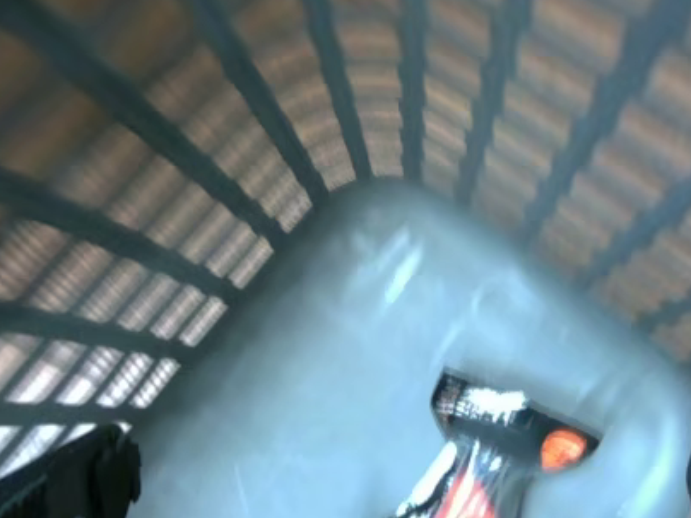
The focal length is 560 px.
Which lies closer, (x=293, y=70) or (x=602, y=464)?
(x=293, y=70)

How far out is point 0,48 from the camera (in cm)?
13.6

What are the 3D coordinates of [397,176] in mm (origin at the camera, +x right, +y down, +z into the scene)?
(29, -44, 299)

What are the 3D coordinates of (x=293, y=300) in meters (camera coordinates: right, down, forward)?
(-0.026, 0.021, 0.296)

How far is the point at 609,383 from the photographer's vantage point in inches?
10.31

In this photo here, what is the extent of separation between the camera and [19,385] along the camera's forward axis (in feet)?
0.73

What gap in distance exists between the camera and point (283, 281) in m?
0.30

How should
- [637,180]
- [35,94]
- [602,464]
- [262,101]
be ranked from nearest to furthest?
[35,94] → [637,180] → [262,101] → [602,464]

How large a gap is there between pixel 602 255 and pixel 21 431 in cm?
25.4

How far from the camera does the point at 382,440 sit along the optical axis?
10.82 inches

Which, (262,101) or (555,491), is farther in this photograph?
(555,491)

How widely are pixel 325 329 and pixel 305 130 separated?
4.04 inches

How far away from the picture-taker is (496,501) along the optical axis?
0.846 feet

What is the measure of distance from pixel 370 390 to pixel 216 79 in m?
0.17

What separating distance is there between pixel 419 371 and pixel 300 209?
0.10 m

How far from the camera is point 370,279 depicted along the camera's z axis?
0.29m

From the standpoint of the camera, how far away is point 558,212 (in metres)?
0.23

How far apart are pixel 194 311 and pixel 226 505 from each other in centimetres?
9.6

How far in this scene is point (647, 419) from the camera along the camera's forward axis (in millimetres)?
254

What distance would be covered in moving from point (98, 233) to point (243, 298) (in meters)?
0.11

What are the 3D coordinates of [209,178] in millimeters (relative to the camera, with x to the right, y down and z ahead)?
(-52, -31, 224)

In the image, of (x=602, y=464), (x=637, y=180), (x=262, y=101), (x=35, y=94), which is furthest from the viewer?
(x=602, y=464)

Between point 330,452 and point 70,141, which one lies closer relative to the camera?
point 70,141
